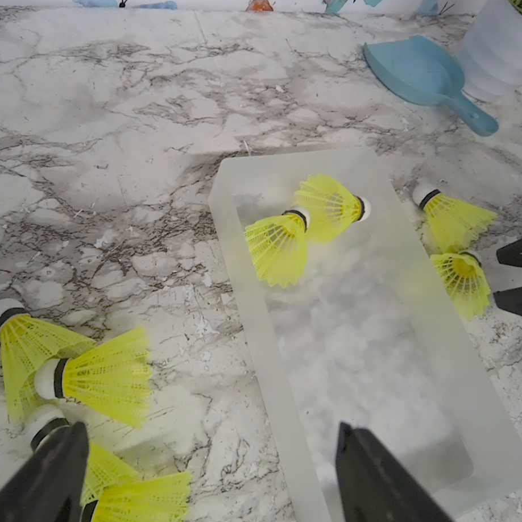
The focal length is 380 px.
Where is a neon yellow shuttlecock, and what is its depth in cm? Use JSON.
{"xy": [335, 208], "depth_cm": 36.5}
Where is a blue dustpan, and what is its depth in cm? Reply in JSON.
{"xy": [418, 70], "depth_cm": 56.0}
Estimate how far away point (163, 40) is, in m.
0.477
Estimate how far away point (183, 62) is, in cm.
46.8
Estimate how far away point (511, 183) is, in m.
0.505
